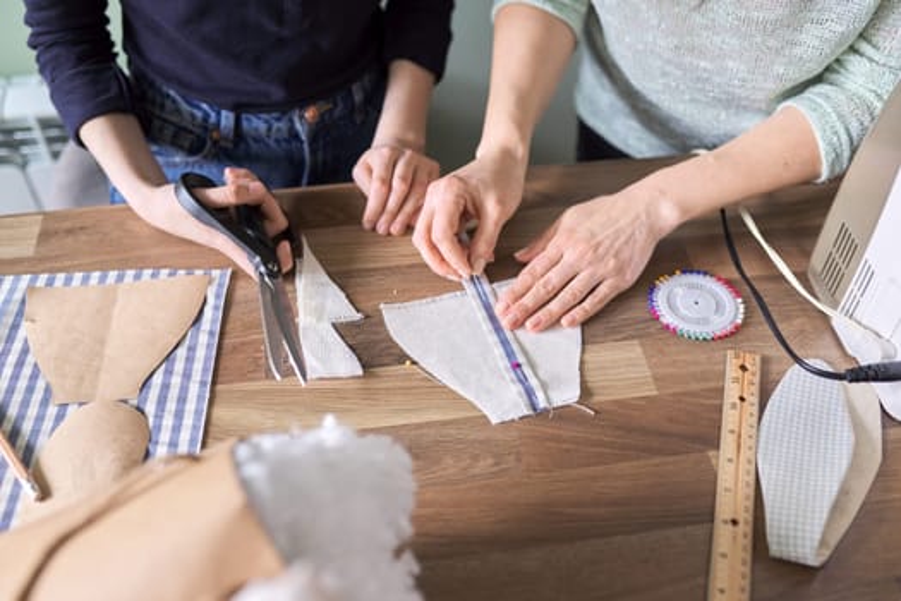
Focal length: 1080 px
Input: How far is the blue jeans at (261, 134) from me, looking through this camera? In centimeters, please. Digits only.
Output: 130
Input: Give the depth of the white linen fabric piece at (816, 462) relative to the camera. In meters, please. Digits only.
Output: 0.92
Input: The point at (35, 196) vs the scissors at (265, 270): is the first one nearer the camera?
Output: No.
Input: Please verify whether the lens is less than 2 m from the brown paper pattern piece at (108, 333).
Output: Yes.
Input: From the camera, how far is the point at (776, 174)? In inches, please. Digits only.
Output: 43
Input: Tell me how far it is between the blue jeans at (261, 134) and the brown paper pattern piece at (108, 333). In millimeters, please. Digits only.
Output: 384
